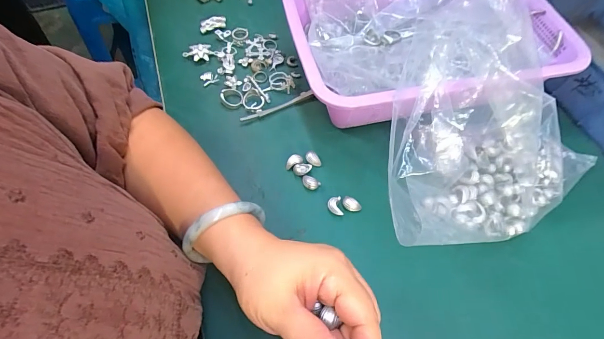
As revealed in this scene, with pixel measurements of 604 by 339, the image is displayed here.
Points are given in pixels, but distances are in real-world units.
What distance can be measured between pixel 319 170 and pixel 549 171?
236mm

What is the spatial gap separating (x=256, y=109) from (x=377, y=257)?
0.217 metres

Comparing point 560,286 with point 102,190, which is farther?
point 560,286

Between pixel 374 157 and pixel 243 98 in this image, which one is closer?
pixel 374 157

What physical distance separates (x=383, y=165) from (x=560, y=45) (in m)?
0.238

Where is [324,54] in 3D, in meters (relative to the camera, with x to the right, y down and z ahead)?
(0.026, -0.134, 0.385)

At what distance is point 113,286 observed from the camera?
17.5 cm

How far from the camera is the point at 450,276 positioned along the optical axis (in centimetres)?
30.4

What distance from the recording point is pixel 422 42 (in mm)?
400

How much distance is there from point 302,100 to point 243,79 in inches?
3.24

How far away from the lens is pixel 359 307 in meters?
0.196

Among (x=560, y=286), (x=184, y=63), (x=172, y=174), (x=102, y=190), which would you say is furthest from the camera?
(x=184, y=63)

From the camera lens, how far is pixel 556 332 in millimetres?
290

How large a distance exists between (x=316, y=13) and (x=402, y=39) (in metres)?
0.112

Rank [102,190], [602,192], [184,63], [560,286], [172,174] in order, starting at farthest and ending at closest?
[184,63] > [602,192] > [560,286] > [172,174] > [102,190]

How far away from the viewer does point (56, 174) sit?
18.1 centimetres

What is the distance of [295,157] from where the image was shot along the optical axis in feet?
1.183

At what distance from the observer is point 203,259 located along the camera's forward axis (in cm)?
27.5

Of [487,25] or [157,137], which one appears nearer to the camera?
[157,137]

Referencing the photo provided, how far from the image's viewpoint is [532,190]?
33.6 centimetres

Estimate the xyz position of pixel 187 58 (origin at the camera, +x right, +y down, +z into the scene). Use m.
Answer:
(-0.150, -0.147, 0.436)

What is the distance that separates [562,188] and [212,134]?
382mm

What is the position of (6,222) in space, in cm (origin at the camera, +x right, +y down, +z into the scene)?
(-13.4, 2.4, 15.0)
